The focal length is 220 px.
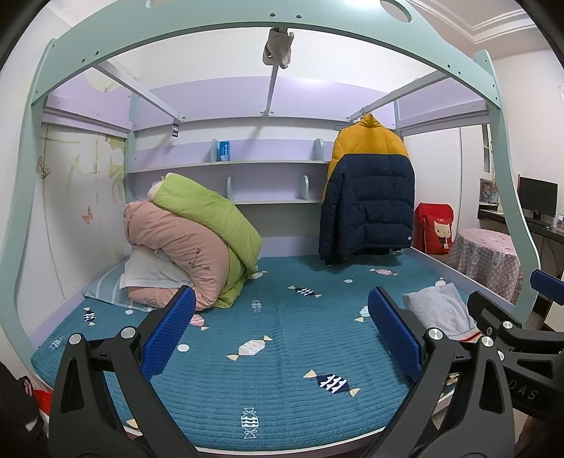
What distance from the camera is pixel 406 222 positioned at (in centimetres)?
106.7

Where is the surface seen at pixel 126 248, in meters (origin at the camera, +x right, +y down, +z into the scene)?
(-1.001, 0.135, 1.128)

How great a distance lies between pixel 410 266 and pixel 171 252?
1.284 meters

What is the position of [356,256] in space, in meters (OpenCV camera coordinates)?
(0.487, 0.189, 1.366)

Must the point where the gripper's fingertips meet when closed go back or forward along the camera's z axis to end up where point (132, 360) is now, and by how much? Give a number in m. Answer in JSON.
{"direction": "back", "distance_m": 0.078}

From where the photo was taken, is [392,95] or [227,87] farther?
[227,87]

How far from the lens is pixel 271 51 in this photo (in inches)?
16.95

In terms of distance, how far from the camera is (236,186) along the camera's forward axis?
1.251 metres

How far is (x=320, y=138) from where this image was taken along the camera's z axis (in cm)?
128.3

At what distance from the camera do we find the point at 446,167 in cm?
146.8

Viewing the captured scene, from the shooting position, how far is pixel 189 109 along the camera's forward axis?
3.642 ft

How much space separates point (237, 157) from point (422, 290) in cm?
115.5

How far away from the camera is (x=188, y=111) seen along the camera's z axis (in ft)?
3.650

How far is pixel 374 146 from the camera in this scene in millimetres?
1025

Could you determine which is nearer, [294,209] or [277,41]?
[277,41]

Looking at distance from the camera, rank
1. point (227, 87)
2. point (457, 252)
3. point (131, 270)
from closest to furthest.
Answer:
point (131, 270), point (457, 252), point (227, 87)

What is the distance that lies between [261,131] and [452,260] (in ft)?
4.491

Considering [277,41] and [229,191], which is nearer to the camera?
[277,41]

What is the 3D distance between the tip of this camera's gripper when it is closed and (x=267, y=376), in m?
0.534

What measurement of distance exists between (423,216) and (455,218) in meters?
0.592

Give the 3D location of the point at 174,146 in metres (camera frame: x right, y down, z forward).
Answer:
(-0.675, -0.506, 1.169)

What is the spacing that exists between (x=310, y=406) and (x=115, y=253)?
1.242m

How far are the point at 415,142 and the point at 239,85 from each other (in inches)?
53.34

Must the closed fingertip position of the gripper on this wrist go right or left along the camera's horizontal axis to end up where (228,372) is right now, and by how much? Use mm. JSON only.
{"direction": "left", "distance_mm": 155}

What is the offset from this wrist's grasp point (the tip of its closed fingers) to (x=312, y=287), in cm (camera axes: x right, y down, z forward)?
(14.5, 25.4, 88.8)

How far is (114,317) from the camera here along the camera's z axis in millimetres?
643

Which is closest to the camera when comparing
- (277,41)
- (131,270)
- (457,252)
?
(277,41)
